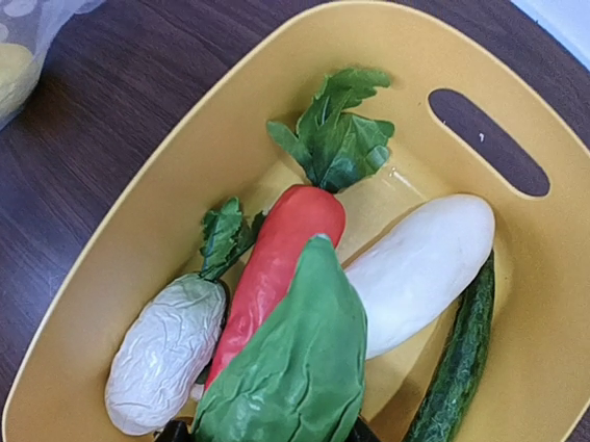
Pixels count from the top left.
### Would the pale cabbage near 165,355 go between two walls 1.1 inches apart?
No.

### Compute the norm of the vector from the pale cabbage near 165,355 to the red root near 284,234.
It's about 3.7 inches.

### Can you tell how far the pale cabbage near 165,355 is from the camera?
Close to 7.4 inches.

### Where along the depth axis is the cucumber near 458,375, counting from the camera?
The camera is 6.8 inches from the cucumber near 458,375.

